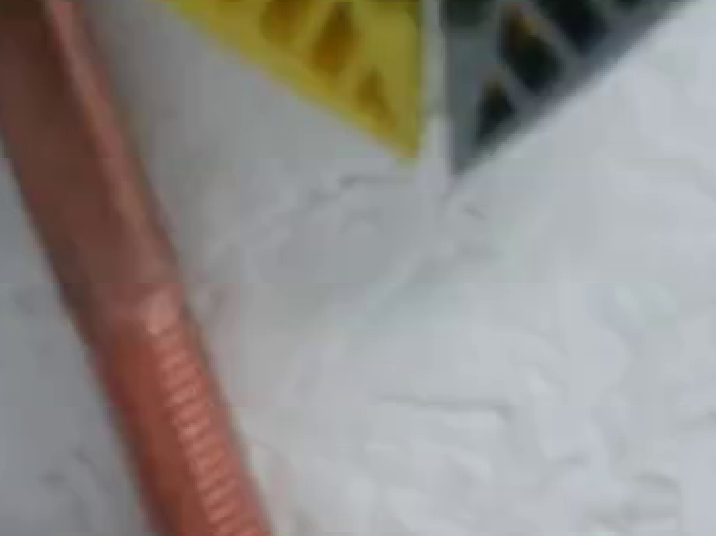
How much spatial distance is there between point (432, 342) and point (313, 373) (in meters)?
0.018

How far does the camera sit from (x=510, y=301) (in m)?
0.131

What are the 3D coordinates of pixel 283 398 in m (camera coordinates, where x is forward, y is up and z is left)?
(0.132, -0.020, 0.011)

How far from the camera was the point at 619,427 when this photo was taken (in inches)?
5.06

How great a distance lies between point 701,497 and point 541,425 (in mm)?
26

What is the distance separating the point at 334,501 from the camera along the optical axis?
130 millimetres

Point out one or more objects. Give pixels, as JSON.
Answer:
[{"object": "slanted copper bolt", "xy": [96, 248]}]

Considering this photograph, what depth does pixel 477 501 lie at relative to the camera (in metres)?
0.129

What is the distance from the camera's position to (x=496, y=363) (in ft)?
0.428

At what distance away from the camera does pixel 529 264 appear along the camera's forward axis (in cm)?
13.1

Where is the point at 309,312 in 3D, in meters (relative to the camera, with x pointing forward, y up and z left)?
(0.133, -0.007, 0.007)

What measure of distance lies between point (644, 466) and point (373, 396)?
4.2 cm

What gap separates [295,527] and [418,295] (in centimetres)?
3.9

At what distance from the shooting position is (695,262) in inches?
5.10

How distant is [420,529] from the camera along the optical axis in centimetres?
12.9
